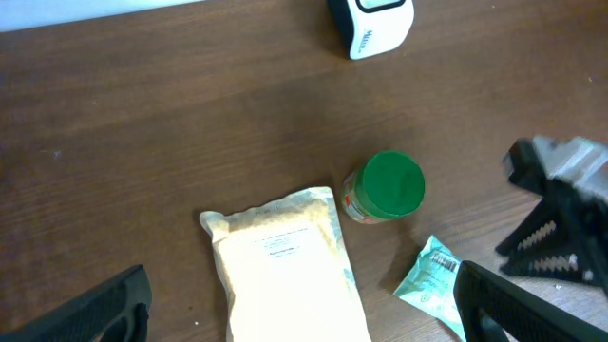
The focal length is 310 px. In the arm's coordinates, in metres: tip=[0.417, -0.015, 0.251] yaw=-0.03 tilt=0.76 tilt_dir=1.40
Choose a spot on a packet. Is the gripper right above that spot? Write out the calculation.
Packet: at (281, 257)
Where the gripper would land: (272, 269)
Offset right in the image ≈ 0.009 m
Offset up in the image ≈ 0.012 m
Image right, in the arm's axes = (cos(yaw), sin(yaw)) = (cos(-0.03), sin(-0.03)) = (1.000, -0.030)
Image up, in the arm's axes = (-sin(yaw), cos(yaw)) = (0.030, 1.000)
Move = offset right · image right + offset up · image up = 0.009 · (1.000, -0.030) + 0.012 · (0.030, 1.000) = (0.009, 0.012) m
Goal = tip + move = (0.417, -0.015) + (0.009, 0.012) = (0.426, -0.003) m
Length of the move = √(0.009² + 0.012²) = 0.015 m
Lined up (within 0.02 m)? 0.015 < 0.02, so yes
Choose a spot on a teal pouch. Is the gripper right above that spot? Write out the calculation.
Teal pouch: at (425, 290)
Where the gripper would land: (272, 269)
Offset right in the image ≈ 0.162 m
Offset up in the image ≈ -0.019 m
Image right, in the arm's axes = (cos(yaw), sin(yaw)) = (cos(-0.03), sin(-0.03)) = (1.000, -0.030)
Image up, in the arm's axes = (-sin(yaw), cos(yaw)) = (0.030, 1.000)
Move = offset right · image right + offset up · image up = 0.162 · (1.000, -0.030) + (-0.019) · (0.030, 1.000) = (0.161, -0.024) m
Goal = tip + move = (0.417, -0.015) + (0.161, -0.024) = (0.578, -0.039) m
Length of the move = √(0.161² + (-0.024)²) = 0.163 m
Lined up (within 0.02 m)? 0.163 ≥ 0.02, so no
